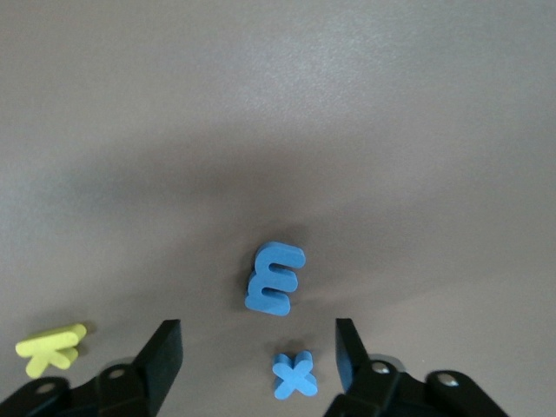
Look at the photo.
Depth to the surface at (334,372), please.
Somewhere near 19.2 cm.
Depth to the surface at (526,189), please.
Somewhere near 17.0 cm.
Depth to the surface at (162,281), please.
Somewhere near 17.5 cm.
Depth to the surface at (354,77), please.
Somewhere near 15.4 cm.
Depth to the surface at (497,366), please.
Somewhere near 19.5 cm.
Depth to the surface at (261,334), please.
Somewhere near 18.5 cm.
